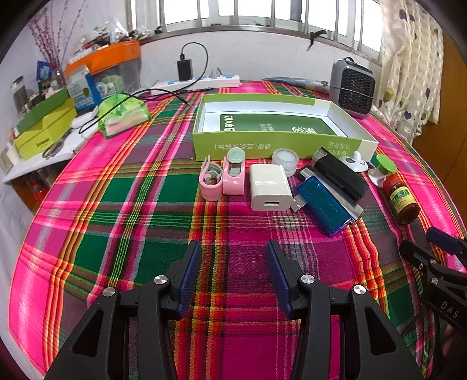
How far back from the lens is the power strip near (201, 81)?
Approximately 16 in.

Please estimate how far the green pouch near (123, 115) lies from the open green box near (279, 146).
roughly 10 in

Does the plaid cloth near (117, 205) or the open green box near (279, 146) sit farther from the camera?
It would be the open green box.

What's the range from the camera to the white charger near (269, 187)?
I'd estimate 6 in.

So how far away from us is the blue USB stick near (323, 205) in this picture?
The depth is 5 in.

